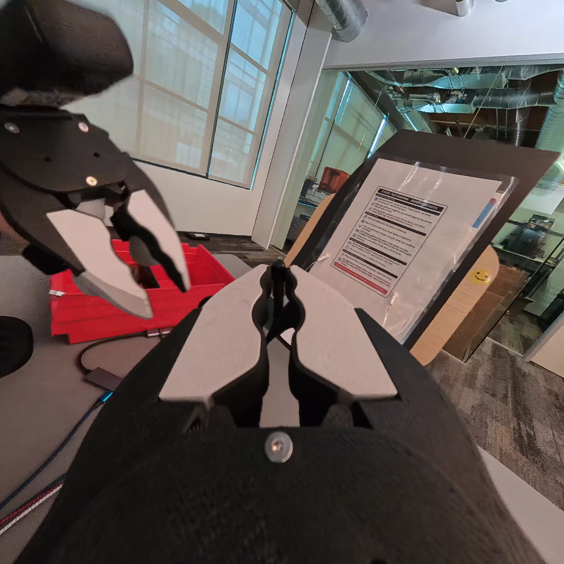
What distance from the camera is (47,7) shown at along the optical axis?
9.5 centimetres

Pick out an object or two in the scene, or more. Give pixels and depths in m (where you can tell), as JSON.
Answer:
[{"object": "laminated sheet", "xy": [397, 237], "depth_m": 0.422}, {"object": "red bin", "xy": [91, 320], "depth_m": 0.367}, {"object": "blue usb-c plug", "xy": [106, 397]}, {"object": "black cable", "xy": [278, 293]}, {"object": "small grey hub", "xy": [101, 379], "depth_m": 0.337}, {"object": "red-and-white braided cable", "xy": [27, 510]}]

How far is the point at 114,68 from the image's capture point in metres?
0.119

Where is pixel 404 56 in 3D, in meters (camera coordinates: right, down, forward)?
(1.210, -2.233, 2.341)

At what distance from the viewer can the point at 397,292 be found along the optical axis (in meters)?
0.402

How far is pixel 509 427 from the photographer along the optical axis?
165.8cm

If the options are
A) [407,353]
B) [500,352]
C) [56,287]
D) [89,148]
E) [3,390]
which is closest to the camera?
[407,353]

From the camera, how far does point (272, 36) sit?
2.782m

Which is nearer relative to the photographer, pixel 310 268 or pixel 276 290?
pixel 276 290

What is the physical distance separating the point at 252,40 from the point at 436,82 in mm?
2285

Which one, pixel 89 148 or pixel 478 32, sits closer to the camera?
pixel 89 148

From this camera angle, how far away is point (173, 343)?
0.080 meters

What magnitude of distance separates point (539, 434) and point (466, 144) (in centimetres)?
236.7

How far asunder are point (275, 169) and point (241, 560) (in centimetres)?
380.2

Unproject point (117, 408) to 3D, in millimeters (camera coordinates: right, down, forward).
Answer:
(-43, 33, 61)

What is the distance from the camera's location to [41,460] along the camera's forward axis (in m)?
0.247

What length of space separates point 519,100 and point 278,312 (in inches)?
186.65

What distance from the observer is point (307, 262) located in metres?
0.513
